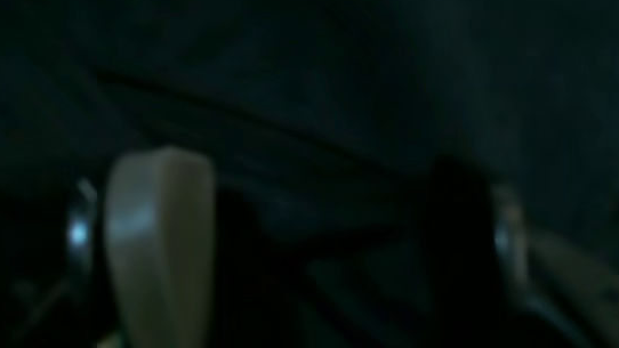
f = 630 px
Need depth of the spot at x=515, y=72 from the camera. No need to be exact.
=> 13 centimeters.
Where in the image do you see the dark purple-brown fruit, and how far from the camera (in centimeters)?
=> Not in this picture.
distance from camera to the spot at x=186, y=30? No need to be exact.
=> 11 centimeters.
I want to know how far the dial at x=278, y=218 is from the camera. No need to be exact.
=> No dial visible.
